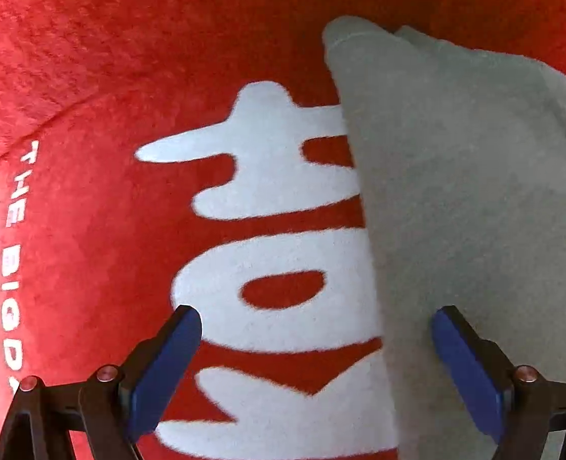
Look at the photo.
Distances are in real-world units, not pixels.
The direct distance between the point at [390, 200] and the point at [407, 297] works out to 1.8 inches.
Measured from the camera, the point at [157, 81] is 8.6 inches away.
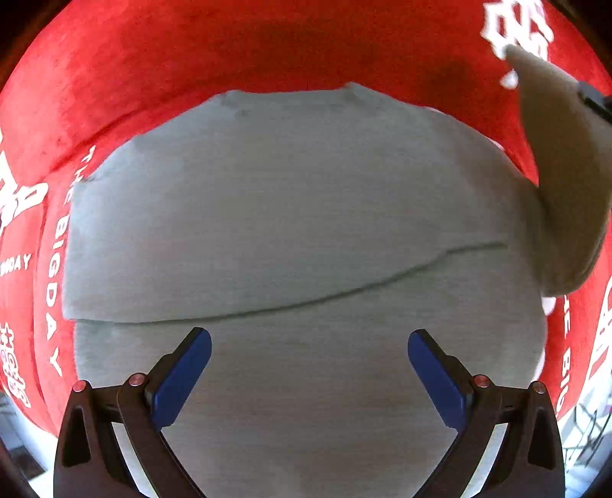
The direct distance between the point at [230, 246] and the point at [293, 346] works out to 3.7 inches.
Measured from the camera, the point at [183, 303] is 6.9 inches away.
